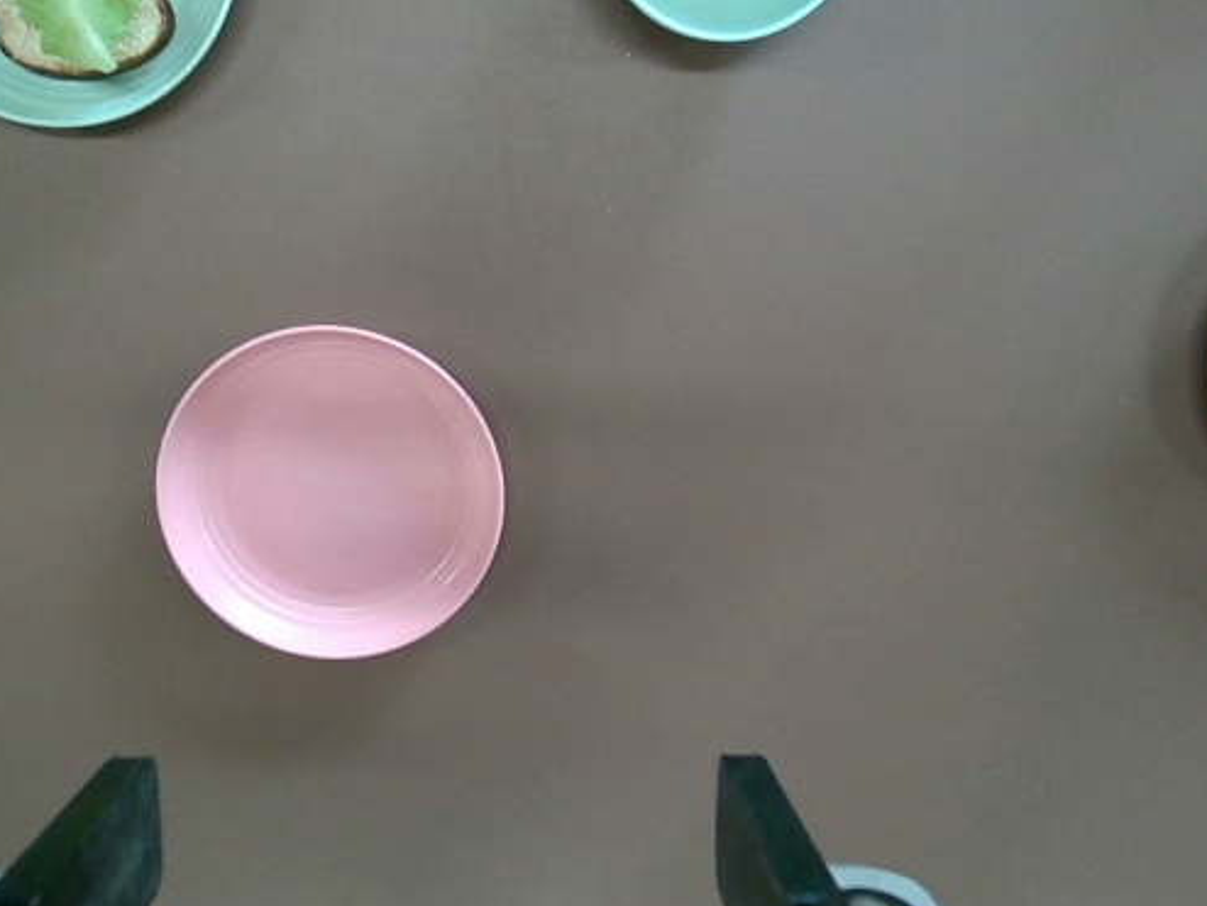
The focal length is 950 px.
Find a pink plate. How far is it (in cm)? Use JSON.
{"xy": [328, 467], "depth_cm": 55.9}
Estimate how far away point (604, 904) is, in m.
0.625
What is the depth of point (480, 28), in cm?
50.6
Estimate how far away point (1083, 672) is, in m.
0.590
